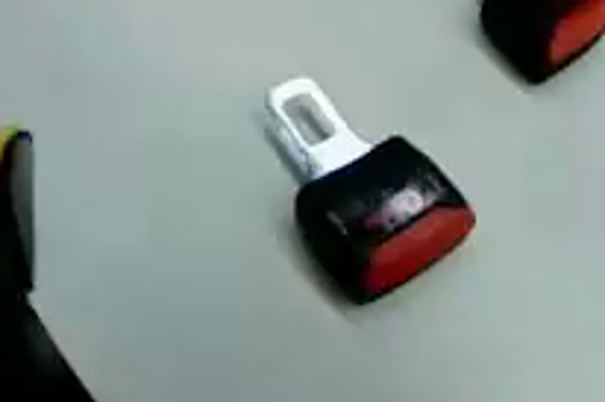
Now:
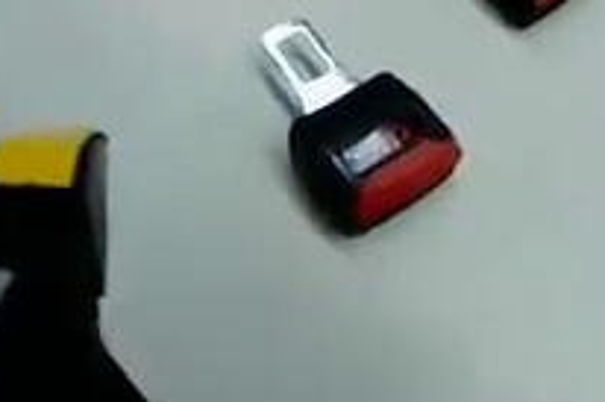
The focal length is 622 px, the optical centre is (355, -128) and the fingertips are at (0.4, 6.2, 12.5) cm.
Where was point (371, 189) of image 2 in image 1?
[381, 257]
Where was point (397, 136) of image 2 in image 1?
[408, 203]
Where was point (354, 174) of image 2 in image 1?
[363, 242]
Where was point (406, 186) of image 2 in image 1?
[417, 254]
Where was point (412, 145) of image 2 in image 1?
[423, 212]
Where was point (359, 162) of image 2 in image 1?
[369, 230]
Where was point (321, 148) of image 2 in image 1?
[329, 215]
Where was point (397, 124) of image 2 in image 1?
[408, 191]
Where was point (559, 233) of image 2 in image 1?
[577, 295]
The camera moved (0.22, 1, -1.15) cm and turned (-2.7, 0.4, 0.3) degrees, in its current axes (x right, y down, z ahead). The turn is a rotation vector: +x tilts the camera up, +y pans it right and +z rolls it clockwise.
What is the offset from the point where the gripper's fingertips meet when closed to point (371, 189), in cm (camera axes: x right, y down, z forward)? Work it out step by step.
Match in image 1: (381, 257)
Lens distortion: too large to triangulate
Depth by eye ≈ 19.1 cm
Right of the camera ≈ 0.5 cm
Down from the camera ≈ 10.7 cm
Offset = (right, down, depth) − fingertips = (0.5, 10.7, 19.1) − (0.4, 6.2, 12.5) = (0.1, 4.5, 6.6) cm
Between the fingers? no
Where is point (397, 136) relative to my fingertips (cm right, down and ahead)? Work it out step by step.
Match in image 1: (408, 203)
Lens distortion: too large to triangulate
Depth by eye ≈ 20.3 cm
Right of the camera ≈ 1.5 cm
Down from the camera ≈ 9.2 cm
Offset = (right, down, depth) − fingertips = (1.5, 9.2, 20.3) − (0.4, 6.2, 12.5) = (1.1, 3.0, 7.8) cm
Between the fingers? no
